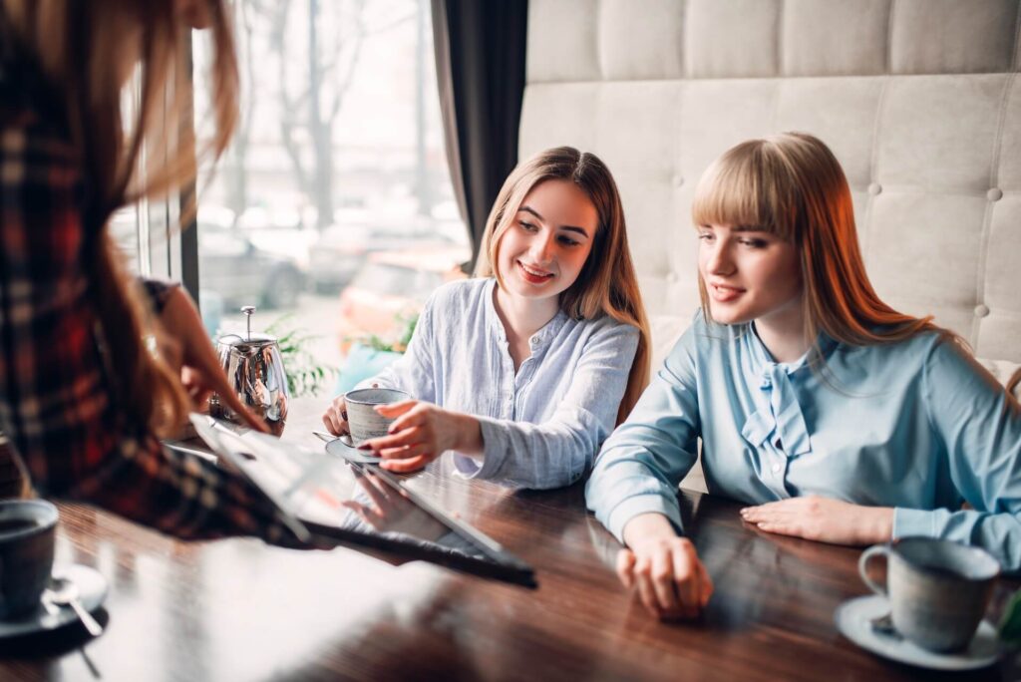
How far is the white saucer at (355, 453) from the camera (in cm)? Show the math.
Edge pixels: (327, 442), (378, 464)
Actual size ≈ 7.8 cm
Apparent size = √((378 - 327)² + (464 - 442)²) = 56 px
Focal length ≈ 860 px
Depth = focal length · actual size / apparent size = 860 · 7.8 / 56 = 119.8 cm
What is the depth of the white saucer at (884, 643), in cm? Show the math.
Edge pixels: (834, 616), (1001, 654)
Actual size ≈ 15.9 cm
Apparent size = √((1001 - 834)² + (654 - 616)²) = 171 px
Depth = focal length · actual size / apparent size = 860 · 15.9 / 171 = 80.0 cm
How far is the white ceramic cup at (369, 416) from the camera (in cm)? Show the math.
Edge pixels: (344, 398), (409, 398)
Actual size ≈ 9.3 cm
Apparent size = 409 - 344 = 65 px
Depth = focal length · actual size / apparent size = 860 · 9.3 / 65 = 123.0 cm
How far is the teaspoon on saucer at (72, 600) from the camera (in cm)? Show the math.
Edge pixels: (47, 589), (102, 632)
Actual size ≈ 6.9 cm
Apparent size = √((102 - 47)² + (632 - 589)²) = 70 px
Depth = focal length · actual size / apparent size = 860 · 6.9 / 70 = 84.8 cm
